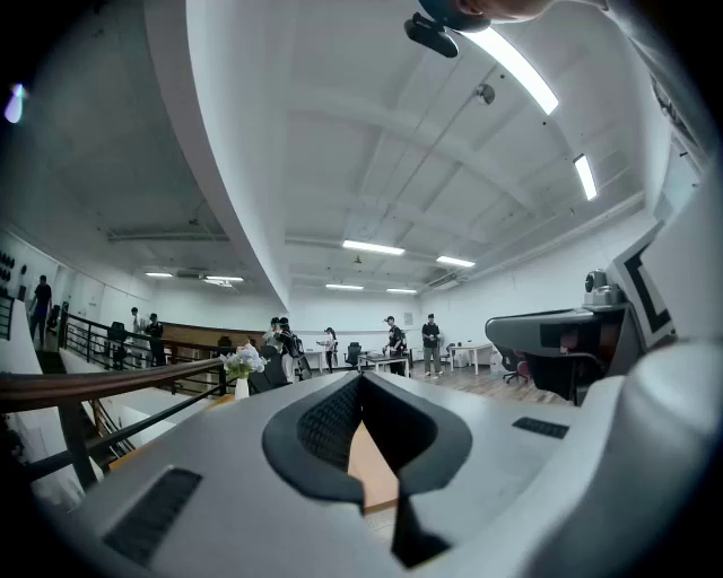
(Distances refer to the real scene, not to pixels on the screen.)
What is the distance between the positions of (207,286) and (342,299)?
5.049 meters

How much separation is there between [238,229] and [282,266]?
9.074ft

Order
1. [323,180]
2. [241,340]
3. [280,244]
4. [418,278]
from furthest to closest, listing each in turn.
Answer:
[418,278] → [241,340] → [280,244] → [323,180]

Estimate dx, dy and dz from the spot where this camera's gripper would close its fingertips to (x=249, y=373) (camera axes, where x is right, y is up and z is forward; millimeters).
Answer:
(-558, -361, 606)

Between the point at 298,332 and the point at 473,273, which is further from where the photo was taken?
the point at 298,332

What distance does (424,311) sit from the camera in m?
6.852

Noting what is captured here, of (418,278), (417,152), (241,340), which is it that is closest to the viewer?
(417,152)

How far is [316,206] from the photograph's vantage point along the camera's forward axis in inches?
120.58

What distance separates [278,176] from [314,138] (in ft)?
2.547

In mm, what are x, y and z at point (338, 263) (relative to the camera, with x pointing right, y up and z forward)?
(-666, 808, 5183)

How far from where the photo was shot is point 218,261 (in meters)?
4.141

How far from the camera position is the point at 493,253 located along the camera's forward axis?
423.8 cm

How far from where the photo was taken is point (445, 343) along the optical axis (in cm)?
561.5

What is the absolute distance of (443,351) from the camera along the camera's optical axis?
558.5 centimetres

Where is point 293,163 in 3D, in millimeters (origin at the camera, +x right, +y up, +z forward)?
(-1026, 1952, 2184)

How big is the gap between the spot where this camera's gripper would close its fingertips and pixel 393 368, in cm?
443.1

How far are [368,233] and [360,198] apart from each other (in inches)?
42.33

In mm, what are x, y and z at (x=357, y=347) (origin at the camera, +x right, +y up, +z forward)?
(-92, -2065, 5984)

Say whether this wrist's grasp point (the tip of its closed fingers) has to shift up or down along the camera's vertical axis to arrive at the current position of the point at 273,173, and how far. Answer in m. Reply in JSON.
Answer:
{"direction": "up", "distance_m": 1.658}

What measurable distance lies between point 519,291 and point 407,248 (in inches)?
132.47

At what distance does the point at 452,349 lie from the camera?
4.732 m

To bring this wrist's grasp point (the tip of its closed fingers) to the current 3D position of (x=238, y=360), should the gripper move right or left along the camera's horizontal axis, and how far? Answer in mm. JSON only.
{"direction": "left", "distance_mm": 594}

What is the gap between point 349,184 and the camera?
269.9 cm

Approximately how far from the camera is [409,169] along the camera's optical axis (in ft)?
8.000

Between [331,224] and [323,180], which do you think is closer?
[323,180]

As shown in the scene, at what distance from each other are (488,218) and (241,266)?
6954 mm

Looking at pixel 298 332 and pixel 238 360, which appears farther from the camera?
pixel 298 332
